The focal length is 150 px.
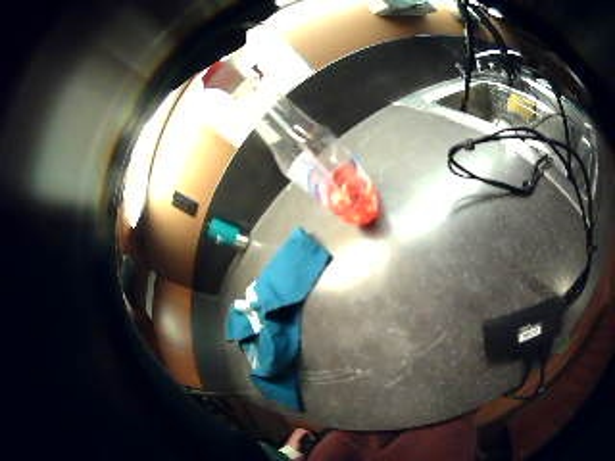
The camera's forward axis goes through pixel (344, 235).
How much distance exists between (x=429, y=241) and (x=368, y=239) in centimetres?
8.3

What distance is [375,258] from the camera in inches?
7.25

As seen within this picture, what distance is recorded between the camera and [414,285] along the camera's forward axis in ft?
0.467

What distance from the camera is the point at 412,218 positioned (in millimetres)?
174

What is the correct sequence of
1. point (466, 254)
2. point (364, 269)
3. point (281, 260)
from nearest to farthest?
point (466, 254) → point (364, 269) → point (281, 260)

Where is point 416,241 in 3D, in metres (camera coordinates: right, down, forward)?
(0.085, 0.006, 0.160)

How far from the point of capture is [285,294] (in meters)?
0.250

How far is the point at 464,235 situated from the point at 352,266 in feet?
0.476

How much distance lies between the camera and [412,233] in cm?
16.7

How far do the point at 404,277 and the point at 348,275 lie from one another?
77mm

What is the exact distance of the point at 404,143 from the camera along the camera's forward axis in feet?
0.766

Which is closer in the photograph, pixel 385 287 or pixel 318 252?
pixel 385 287

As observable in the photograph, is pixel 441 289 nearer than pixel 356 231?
Yes

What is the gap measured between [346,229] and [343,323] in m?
0.141

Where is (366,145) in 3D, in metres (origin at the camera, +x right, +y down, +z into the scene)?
(0.052, -0.215, 0.307)

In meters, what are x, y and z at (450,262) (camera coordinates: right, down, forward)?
(0.110, 0.028, 0.127)

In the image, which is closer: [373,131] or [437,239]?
[437,239]

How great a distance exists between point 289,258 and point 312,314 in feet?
0.407

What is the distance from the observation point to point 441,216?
0.151 meters

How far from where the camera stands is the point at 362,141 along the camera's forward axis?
1.068ft

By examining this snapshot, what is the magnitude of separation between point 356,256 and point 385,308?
8.1 centimetres

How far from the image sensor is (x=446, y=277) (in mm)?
124

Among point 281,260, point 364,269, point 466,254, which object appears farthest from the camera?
point 281,260
